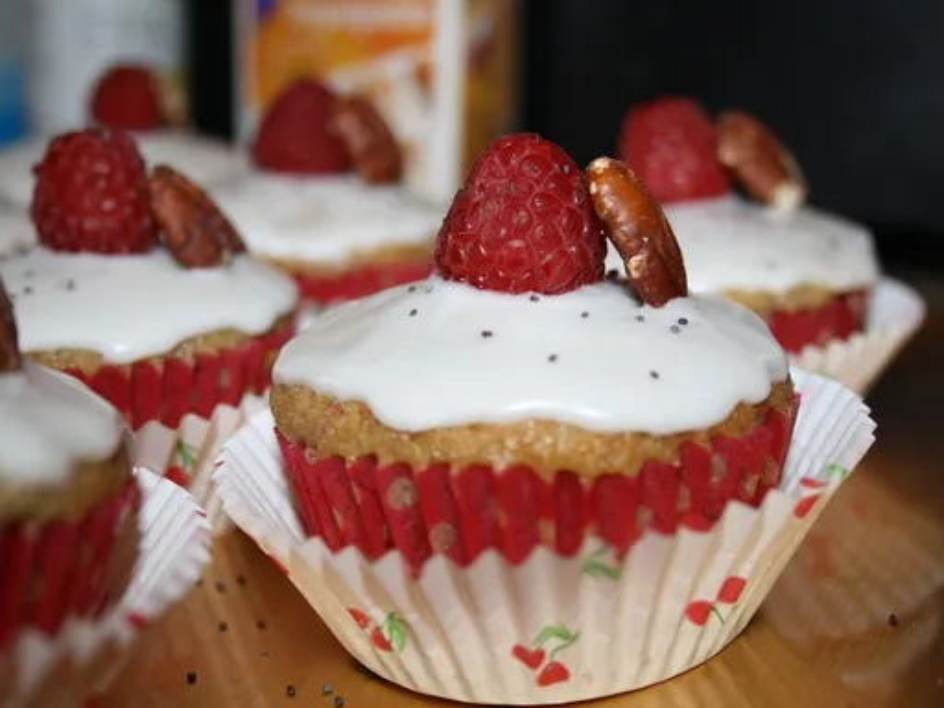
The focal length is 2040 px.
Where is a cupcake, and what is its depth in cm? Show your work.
Position in the image: (535, 450)
Edge pixels: (236, 522), (834, 384)
Size in pixels = √((834 - 236)² + (522 - 384)²) = 614 px
Physical size ≈ 7.5 cm
Distance from the camera = focal length · physical size / size in pixels = 2040 · 7.5 / 614 = 24.9 cm
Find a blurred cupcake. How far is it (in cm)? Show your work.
Position in the image: (755, 229)
Edge pixels: (638, 106), (860, 330)
Size in pixels = √((860 - 638)² + (330 - 106)²) = 315 px
Physical size ≈ 5.5 cm
Distance from the camera = focal length · physical size / size in pixels = 2040 · 5.5 / 315 = 35.6 cm
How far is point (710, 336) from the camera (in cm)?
25.4
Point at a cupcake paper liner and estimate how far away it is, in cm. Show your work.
Position in the image: (546, 589)
Edge pixels: (308, 600), (790, 555)
Size in pixels = √((790 - 308)² + (600 - 555)²) = 484 px
Physical size ≈ 5.9 cm
Distance from the camera = focal length · physical size / size in pixels = 2040 · 5.9 / 484 = 24.9 cm
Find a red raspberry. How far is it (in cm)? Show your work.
Position in the image: (522, 222)
Edge pixels: (436, 247), (592, 203)
Size in pixels = √((592 - 436)² + (247 - 203)²) = 162 px
Physical size ≈ 2.0 cm
Distance from the camera = focal length · physical size / size in pixels = 2040 · 2.0 / 162 = 25.2 cm
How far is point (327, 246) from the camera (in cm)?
37.8
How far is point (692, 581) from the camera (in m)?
0.249
